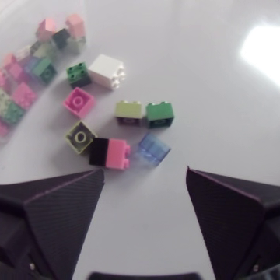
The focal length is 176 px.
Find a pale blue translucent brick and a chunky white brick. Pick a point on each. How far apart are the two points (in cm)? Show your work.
Pale blue translucent brick: pixel (153, 148), depth: about 19.0 cm
Chunky white brick: pixel (107, 70), depth: about 22.6 cm
Offset across the image: about 11.6 cm
Depth offset = 22.6 - 19.0 = 3.6 cm
Distance = sqrt(offset across the image^2 + depth offset^2) = sqrt(11.6^2 + 3.6^2) = 12.1 cm
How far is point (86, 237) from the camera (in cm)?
18.1
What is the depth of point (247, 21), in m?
0.324
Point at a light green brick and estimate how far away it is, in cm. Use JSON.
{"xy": [129, 111], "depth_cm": 20.4}
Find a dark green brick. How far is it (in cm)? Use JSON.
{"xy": [159, 114], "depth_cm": 20.4}
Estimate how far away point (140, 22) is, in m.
0.302
